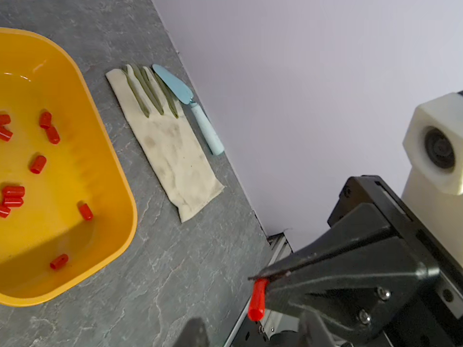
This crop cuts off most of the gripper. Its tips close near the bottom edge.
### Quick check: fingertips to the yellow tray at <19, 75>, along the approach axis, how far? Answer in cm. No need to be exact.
31

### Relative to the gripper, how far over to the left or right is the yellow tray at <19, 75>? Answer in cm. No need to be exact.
left 27

